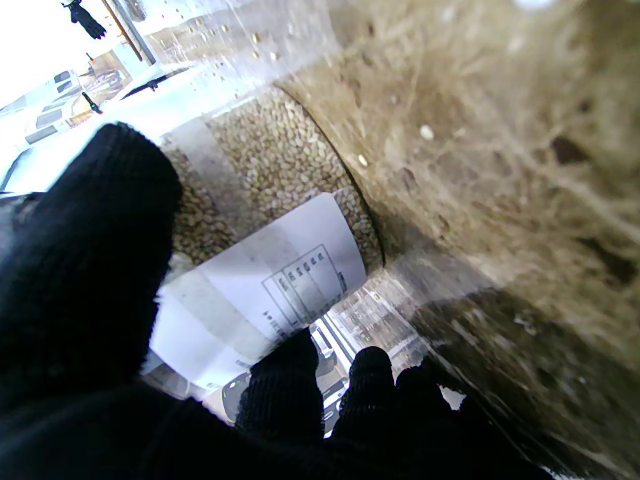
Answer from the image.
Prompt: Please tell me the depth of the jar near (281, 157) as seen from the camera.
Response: 4.0 in from the camera.

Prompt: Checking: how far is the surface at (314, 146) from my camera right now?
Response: Close to 4.0 in.

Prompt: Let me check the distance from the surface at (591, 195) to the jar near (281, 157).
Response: I get 3.0 in.

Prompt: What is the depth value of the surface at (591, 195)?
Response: About 1.6 in.

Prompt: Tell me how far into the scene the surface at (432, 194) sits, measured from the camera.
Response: I'd say 2.8 in.

